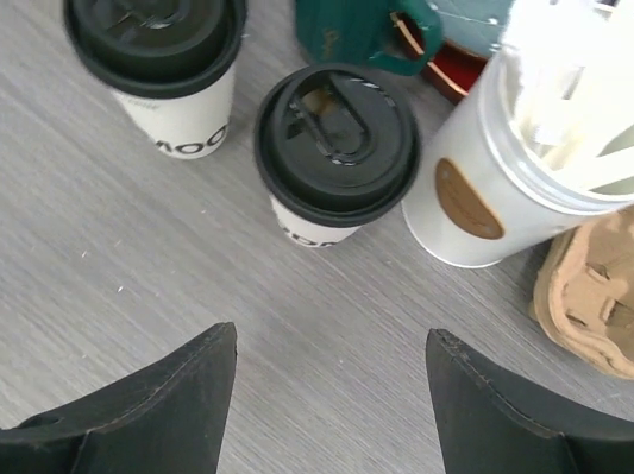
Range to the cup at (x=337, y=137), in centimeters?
Approximately 23.2 cm
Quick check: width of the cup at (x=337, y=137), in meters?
Approximately 0.085 m
